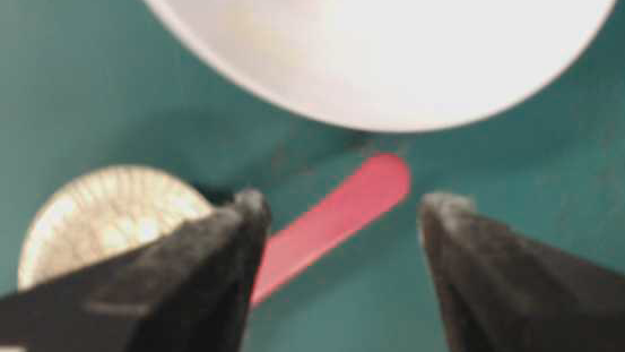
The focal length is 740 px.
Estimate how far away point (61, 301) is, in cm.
8.9
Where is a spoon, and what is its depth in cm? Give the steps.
Pixel: (329, 220)
Endpoints: (310, 210), (337, 244)
Span in the image = sqrt((337 - 310)^2 + (244 - 210)^2) = 43 px
Actual span: about 1.4 cm
Distance = focal length * actual span / span in the image = 740 * 1.4 / 43 = 24.1 cm
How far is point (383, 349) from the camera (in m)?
0.269
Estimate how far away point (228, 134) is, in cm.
25.6
